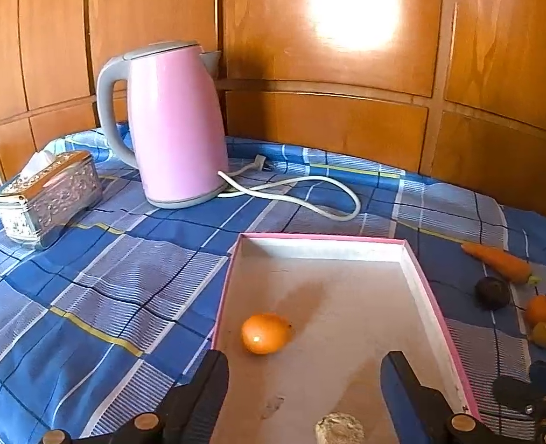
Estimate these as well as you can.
What's nearer the camera in this picture, the point at (172, 321) or the point at (343, 75)?
Answer: the point at (172, 321)
Which one is more distant from the lens: the point at (176, 411) or the point at (65, 376)?
Answer: the point at (65, 376)
Depth reading at the point at (338, 438)? Roughly is fine.
Answer: 167 millimeters
checking depth order, the point at (342, 382) or the point at (161, 422) nearer the camera?
Answer: the point at (161, 422)
How far does the point at (338, 438) sit from the point at (342, 382)? Roughly is fine.
Answer: 63 millimeters
